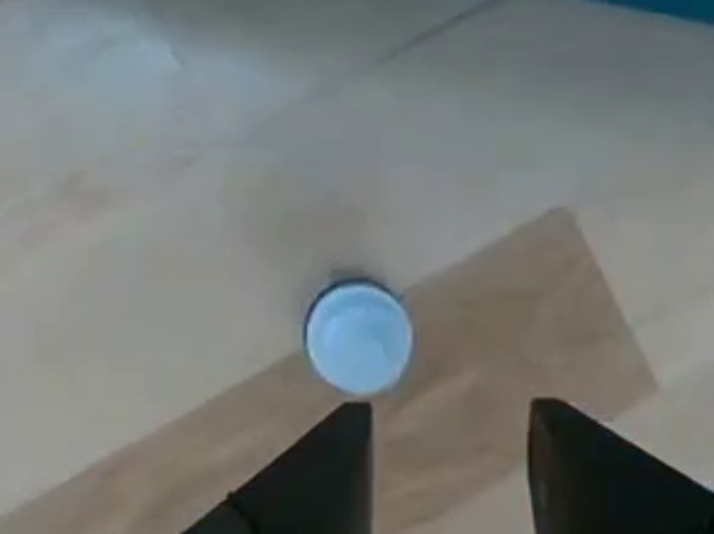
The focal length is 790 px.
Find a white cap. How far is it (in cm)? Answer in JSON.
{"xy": [357, 327], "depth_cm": 13.1}
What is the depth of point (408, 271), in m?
0.166
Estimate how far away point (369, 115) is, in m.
0.161
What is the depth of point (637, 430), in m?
0.176
